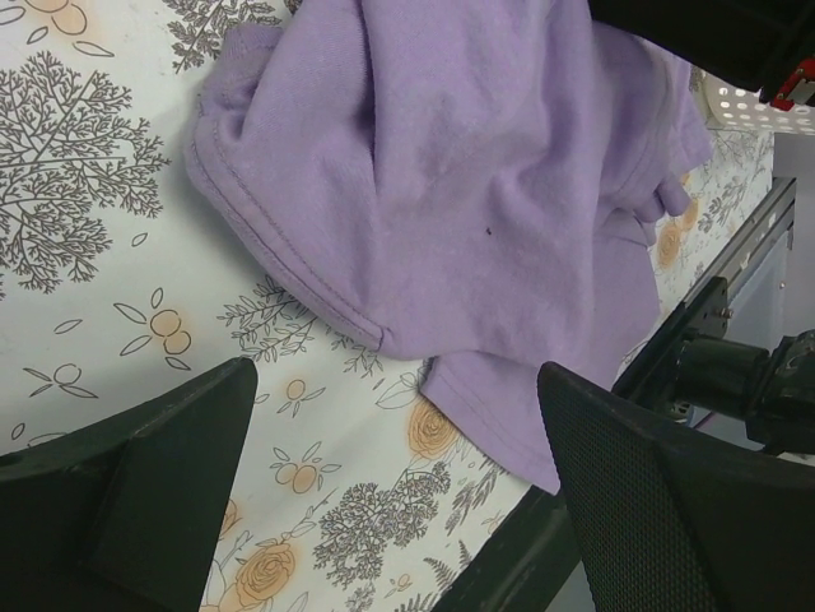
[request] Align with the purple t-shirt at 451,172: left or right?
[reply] right
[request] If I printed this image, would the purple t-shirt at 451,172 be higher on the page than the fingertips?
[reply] yes
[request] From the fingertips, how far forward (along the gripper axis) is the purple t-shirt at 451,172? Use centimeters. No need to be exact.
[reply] approximately 9 cm
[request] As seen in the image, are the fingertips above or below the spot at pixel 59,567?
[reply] above
